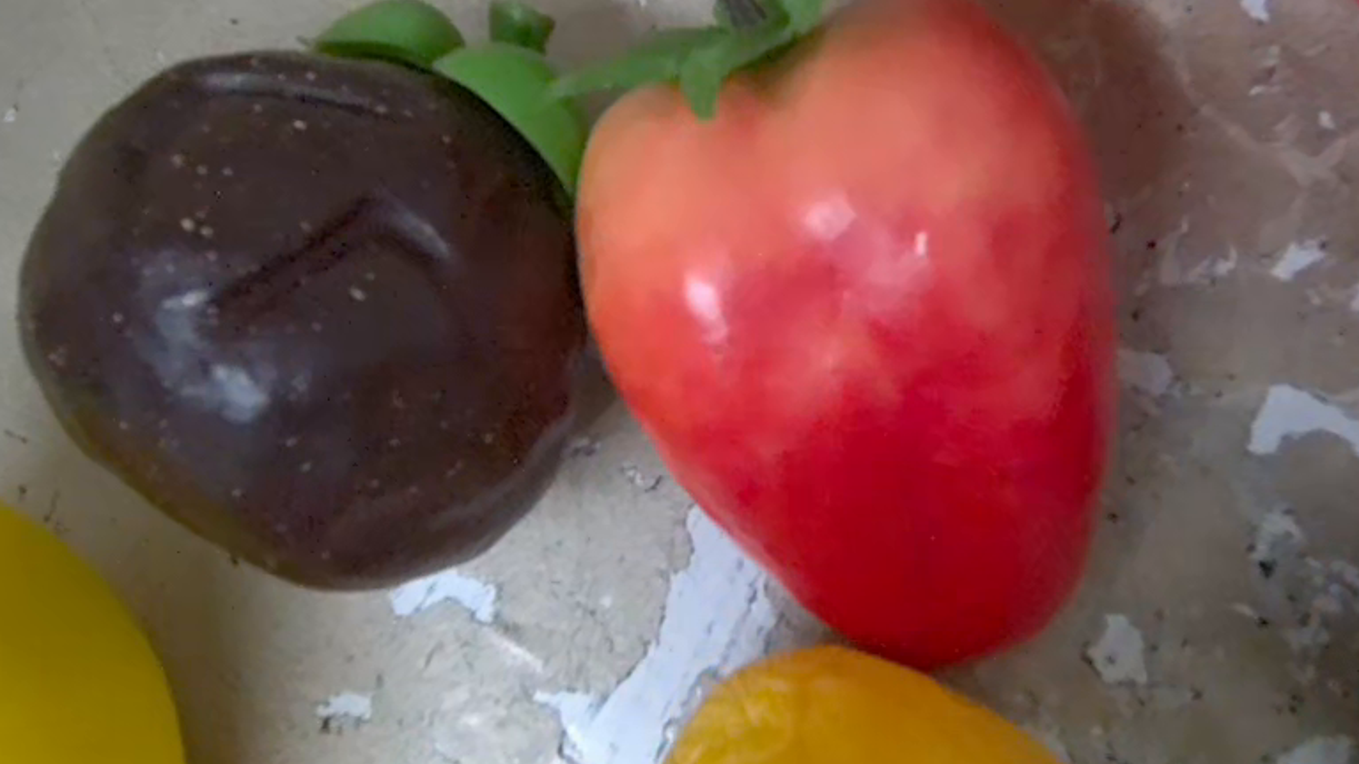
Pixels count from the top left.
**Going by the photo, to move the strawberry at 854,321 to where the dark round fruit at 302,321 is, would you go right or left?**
left

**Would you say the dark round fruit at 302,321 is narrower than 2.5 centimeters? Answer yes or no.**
no

